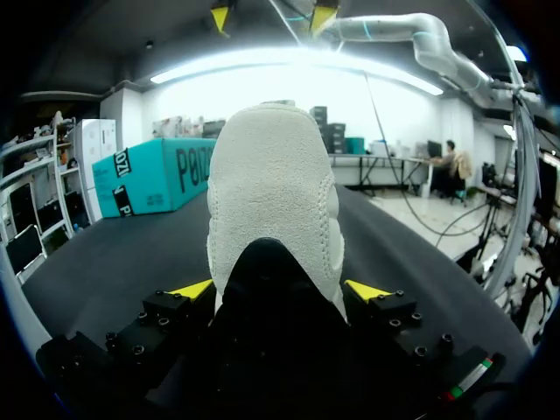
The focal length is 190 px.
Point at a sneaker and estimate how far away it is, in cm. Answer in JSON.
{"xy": [272, 184], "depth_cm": 7.2}
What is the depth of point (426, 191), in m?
2.757
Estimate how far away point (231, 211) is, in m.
0.074
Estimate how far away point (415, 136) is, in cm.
286.9
